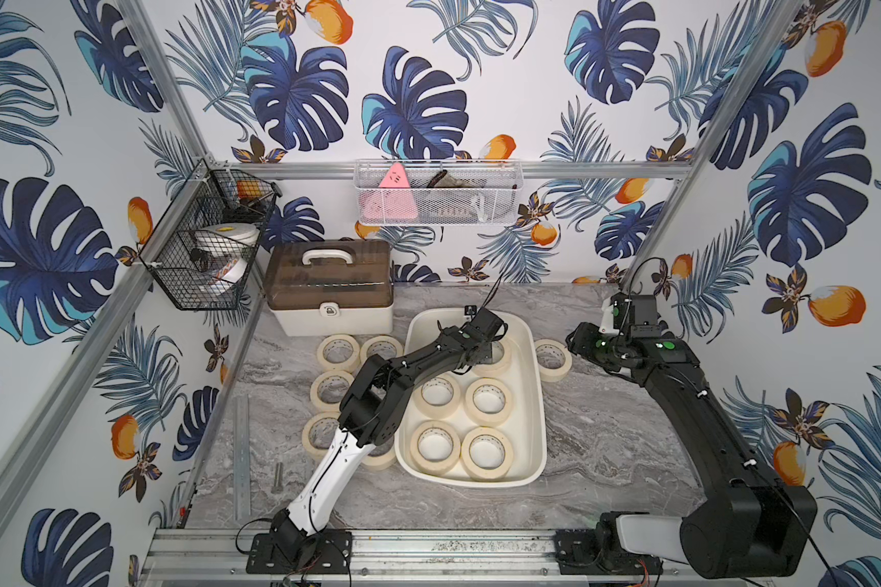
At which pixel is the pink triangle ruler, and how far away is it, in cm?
(393, 200), 88.5 cm
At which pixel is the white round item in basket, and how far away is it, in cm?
(224, 238), 80.6 cm
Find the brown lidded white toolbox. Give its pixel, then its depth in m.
(319, 289), 0.984 m
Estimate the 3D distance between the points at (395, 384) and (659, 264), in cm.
92.9
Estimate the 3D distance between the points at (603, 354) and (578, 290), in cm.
57.7
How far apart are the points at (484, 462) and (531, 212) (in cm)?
67.5
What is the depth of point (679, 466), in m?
0.871
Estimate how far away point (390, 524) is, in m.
0.795
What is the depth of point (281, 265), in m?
1.019
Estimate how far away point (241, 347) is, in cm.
113.3
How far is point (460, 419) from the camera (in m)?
0.942
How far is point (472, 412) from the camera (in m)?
0.918
